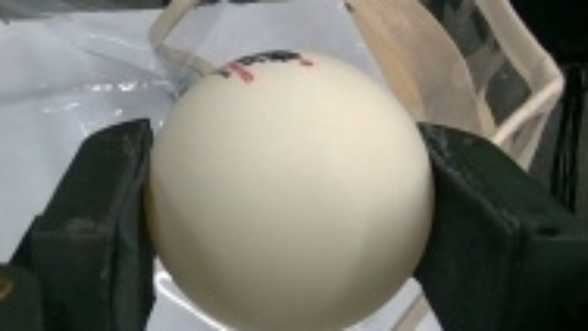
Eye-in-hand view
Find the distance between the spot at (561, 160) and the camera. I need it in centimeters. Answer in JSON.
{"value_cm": 146.9}
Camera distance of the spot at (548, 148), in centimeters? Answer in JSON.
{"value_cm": 147.6}
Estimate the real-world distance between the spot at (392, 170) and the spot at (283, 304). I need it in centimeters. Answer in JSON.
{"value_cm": 2.1}
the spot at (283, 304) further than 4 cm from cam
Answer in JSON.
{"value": true}
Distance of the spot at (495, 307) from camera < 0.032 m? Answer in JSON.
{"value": false}
